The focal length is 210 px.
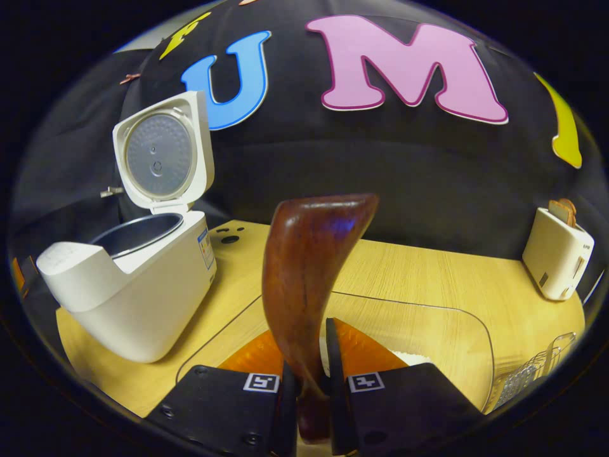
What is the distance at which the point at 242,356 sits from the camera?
0.082 metres

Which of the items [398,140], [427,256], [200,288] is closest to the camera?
[200,288]

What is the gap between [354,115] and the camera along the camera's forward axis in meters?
0.333

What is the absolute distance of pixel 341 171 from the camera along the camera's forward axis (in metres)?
0.428

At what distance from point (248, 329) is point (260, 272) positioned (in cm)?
17.2

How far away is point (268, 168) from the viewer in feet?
1.620

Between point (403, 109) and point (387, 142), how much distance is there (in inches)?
3.45

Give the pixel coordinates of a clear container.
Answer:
(444, 324)

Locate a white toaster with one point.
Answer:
(558, 254)

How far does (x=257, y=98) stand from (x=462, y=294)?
2.065ft

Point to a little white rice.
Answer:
(415,358)

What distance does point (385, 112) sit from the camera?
0.304 meters

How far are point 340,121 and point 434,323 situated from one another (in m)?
0.446

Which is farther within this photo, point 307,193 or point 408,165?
point 307,193

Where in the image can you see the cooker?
(133, 292)

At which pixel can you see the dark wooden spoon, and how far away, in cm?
(307, 273), 6.2 cm

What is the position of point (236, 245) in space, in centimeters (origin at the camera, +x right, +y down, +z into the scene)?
(-19.0, 5.3, 54.7)

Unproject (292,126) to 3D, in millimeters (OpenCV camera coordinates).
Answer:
(-28, -256, 397)

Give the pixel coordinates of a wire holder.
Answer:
(533, 371)

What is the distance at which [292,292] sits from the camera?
0.063 meters

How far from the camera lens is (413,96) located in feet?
0.837

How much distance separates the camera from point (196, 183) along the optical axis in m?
0.307

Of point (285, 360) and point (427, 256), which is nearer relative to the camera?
point (285, 360)
